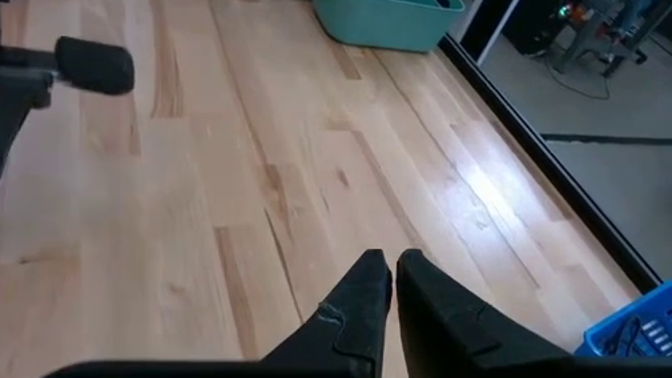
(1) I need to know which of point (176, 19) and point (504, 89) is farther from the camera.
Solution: Measured from the camera, the farther of point (176, 19) and point (504, 89) is point (504, 89).
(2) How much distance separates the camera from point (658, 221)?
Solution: Point (658, 221) has a depth from the camera of 84.7 inches.
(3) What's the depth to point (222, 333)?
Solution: The photo places point (222, 333) at a depth of 11.1 inches.
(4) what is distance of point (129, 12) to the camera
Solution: Point (129, 12) appears at a camera distance of 19.6 inches.
